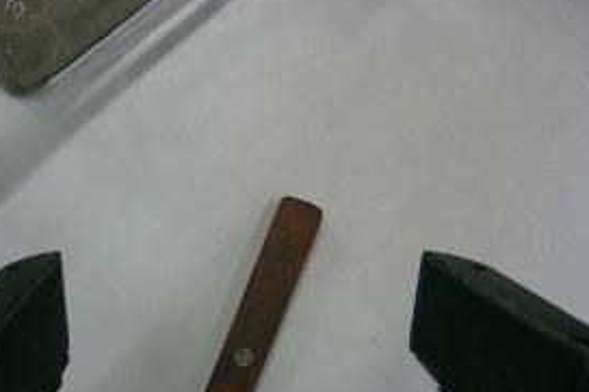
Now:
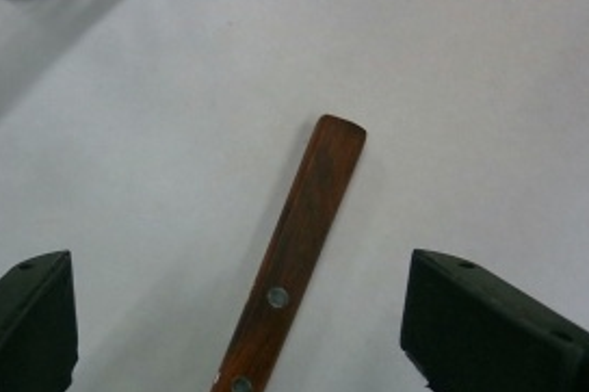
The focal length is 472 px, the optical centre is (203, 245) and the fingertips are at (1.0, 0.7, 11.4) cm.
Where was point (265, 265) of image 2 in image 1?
[233, 327]
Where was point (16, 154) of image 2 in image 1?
[17, 229]
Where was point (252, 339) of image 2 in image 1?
out of view
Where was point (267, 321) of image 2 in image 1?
[234, 379]
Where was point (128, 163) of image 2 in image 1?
[115, 237]
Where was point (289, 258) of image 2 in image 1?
[254, 322]
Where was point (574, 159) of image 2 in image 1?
[508, 233]
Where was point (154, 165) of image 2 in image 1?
[137, 240]
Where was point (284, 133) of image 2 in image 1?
[251, 212]
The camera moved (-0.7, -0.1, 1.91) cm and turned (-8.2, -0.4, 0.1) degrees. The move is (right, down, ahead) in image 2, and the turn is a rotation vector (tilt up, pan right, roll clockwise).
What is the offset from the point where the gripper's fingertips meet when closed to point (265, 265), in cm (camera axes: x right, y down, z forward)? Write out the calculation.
Match in image 1: (233, 327)
Lens distortion: small
Without the rotation = (233, 327) rotated by (8.2, 0.4, -0.1) degrees = (236, 259)
Disparity in x = 236 − 265 = -29 px
Pixels from centre = 236 − 203 = 33 px
Depth = (focal length × move right − pixels from centre × move ahead) / disparity = (472 × (-0.7) − 33 × 1.91) / (-29) = (-330.4 − 63.03) / (-29) = -393.43 / (-29) = 13.6 cm
Right of the camera = (x − centre x) × depth / focal length = (265 − 203) × 13.6 / 472 = 1.8 cm
Down from the camera = (y − centre y) × depth / focal length = (265 − 245) × 13.6 / 472 = 0.6 cm
From the fingertips = (right, down, depth) − fingertips = (1.8, 0.6, 13.6) − (1.0, 0.7, 11.4) = (0.8, -0.1, 2.2) cm
Is that point where the fingertips would close? no
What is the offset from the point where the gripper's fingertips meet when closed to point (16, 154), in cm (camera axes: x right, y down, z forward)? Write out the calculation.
Match in image 1: (17, 229)
Lens distortion: small
Without the rotation = (17, 229) rotated by (8.2, 0.4, -0.1) degrees = (18, 161)
Disparity in y = 161 − 154 = 7 px, too small to triangulate
Estimated depth ≈ 14.7 cm
Right of the camera = (x − centre x) × depth / focal length = (16 − 203) × 14.7 / 472 = -5.8 cm
Down from the camera = (y − centre y) × depth / focal length = (154 − 245) × 14.7 / 472 = -2.8 cm
From the fingertips = (right, down, depth) − fingertips = (-5.8, -2.8, 14.7) − (1.0, 0.7, 11.4) = (-6.8, -3.5, 3.3) cm
Is that point where the fingertips would close? no
